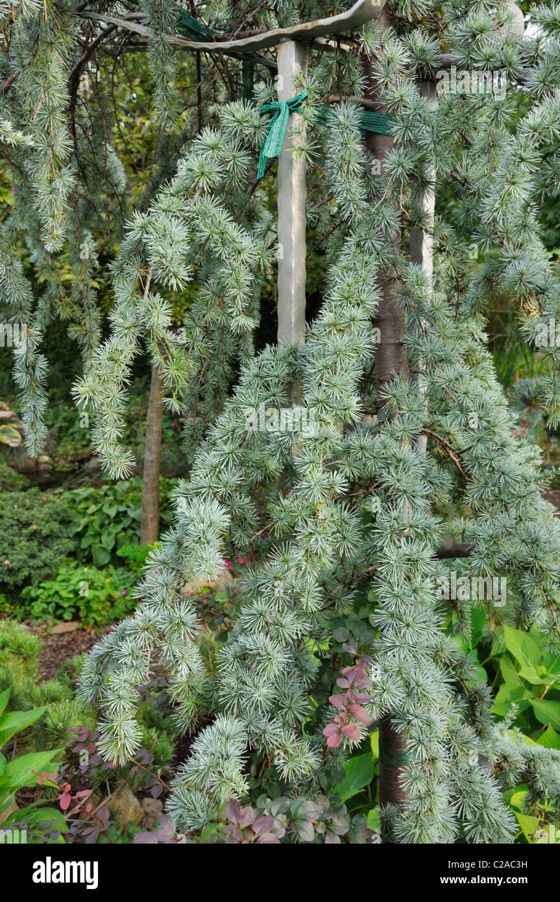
Input: Could a parallel gripper set to 0.079 metres close around the wooden support post seen at (x=424, y=243)?
A. Yes
B. No
Output: A
Input: Measure the green ribbon bow seen at (x=277, y=127) for me, longest side.
A. 0.07 metres
B. 0.14 metres
Output: B
Input: What would a ruler say the tree trunk seen at (x=382, y=374) is, lengthwise?
A. 1.30 metres
B. 2.82 metres
Output: A
